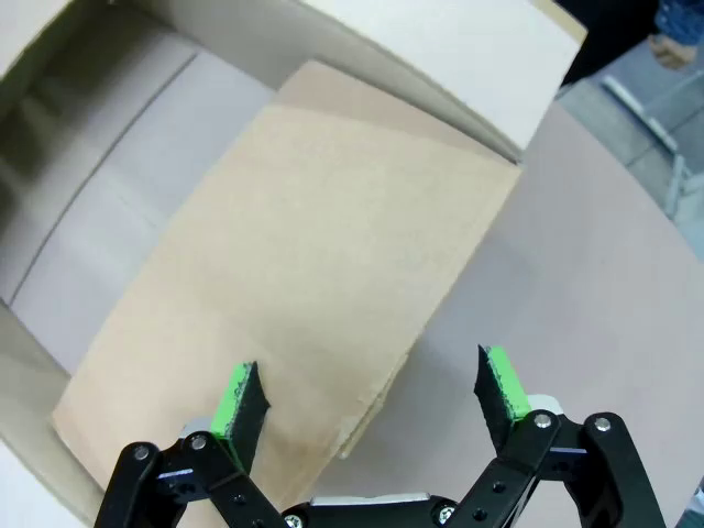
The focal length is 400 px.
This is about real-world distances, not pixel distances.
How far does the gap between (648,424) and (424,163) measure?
315 millimetres

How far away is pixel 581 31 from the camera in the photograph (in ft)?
0.584

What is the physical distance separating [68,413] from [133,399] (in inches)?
1.84

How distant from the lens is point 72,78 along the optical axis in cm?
24.1

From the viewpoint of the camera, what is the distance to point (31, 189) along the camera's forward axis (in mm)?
229

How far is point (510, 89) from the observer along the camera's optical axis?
167 mm

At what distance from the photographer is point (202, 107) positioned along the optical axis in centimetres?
25.2

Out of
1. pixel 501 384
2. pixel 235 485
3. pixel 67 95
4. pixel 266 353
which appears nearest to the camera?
pixel 235 485

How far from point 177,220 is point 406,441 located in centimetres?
19.4

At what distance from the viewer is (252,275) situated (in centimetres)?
16.3

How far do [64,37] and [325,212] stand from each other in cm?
29.1

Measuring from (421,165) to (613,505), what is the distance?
14.5cm

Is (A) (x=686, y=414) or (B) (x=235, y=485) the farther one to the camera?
(A) (x=686, y=414)

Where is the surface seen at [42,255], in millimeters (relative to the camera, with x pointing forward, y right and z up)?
(227, -221, 13)

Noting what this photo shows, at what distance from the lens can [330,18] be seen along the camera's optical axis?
159 millimetres

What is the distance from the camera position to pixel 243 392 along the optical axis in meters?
0.125

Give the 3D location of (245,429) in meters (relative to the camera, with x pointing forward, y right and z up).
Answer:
(0.117, -0.033, -0.049)

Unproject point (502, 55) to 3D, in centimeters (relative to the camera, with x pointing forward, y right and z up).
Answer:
(16.9, 7.4, 10.8)

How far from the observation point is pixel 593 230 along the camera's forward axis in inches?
11.15

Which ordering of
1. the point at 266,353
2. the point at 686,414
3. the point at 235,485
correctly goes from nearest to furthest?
1. the point at 235,485
2. the point at 266,353
3. the point at 686,414

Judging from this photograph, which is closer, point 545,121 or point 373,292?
point 373,292

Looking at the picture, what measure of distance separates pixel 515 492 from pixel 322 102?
178 mm

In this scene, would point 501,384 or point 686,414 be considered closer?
point 501,384
